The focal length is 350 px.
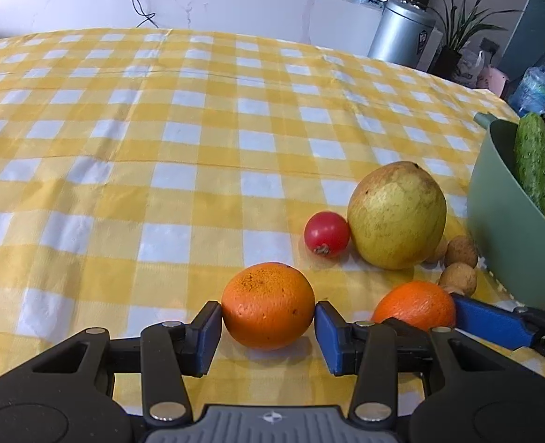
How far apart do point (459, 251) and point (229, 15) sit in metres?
1.588

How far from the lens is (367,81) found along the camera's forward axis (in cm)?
43.8

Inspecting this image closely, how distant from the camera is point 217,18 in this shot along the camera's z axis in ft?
4.674

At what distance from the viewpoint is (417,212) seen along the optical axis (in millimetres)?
183

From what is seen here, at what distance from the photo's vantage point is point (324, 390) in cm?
16.1

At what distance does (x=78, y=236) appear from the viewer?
7.41 inches

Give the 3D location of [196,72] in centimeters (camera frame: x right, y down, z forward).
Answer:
(-8.3, -16.2, 35.1)

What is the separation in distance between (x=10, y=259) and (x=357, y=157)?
0.922 feet

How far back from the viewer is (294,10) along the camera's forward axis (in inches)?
56.95

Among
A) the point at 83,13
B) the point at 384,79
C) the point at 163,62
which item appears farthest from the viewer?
the point at 83,13

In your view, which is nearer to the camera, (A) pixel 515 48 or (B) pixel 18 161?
(B) pixel 18 161

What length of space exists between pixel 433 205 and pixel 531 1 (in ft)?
8.711

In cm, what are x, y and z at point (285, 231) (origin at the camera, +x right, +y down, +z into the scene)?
(0.8, 0.7, 22.7)

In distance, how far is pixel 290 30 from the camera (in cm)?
152.3

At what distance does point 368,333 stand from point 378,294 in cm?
11.2

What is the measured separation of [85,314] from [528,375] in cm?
18.7

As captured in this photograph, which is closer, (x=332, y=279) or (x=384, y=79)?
(x=332, y=279)

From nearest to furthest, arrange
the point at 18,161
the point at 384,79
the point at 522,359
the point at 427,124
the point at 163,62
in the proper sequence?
the point at 522,359
the point at 18,161
the point at 163,62
the point at 427,124
the point at 384,79

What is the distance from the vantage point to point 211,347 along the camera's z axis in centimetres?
12.0

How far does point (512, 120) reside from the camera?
0.520 meters

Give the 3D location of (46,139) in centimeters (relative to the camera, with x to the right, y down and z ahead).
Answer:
(-18.6, -6.8, 23.9)

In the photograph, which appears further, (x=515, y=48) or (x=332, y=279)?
(x=515, y=48)

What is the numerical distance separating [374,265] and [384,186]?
0.058m
